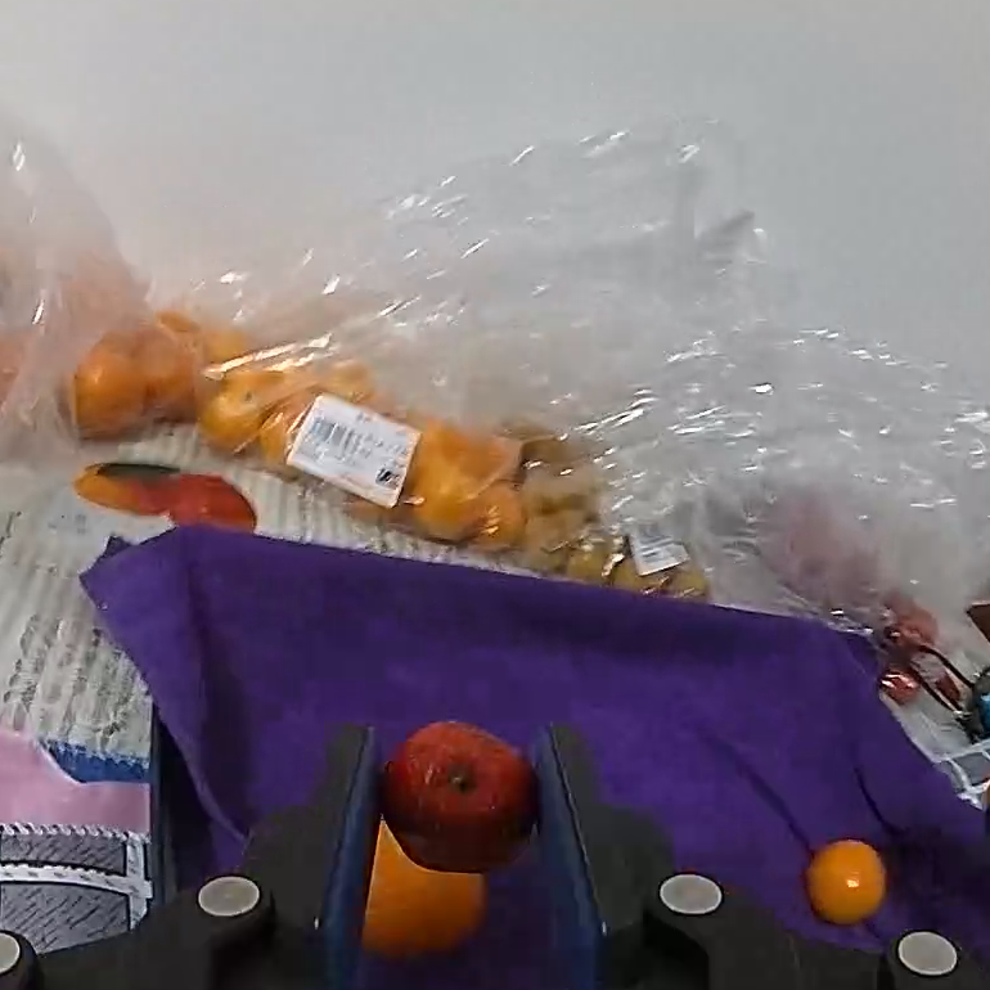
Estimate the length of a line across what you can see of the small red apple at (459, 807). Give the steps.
Physical size ≈ 2.2 cm
Opposite edges: (459, 721), (459, 871)
Size in the image = 871 − 721 = 150 px
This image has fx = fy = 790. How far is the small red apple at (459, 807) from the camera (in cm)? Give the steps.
Distance = focal length × physical size ÷ size in the image = 790 × 2.2 ÷ 150 = 11.6 cm
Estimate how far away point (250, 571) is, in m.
0.261
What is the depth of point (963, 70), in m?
0.369
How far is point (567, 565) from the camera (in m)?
0.380
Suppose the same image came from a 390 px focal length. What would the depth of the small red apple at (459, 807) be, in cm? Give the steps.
Distance = focal length × physical size ÷ size in the image = 390 × 2.2 ÷ 150 = 5.7 cm
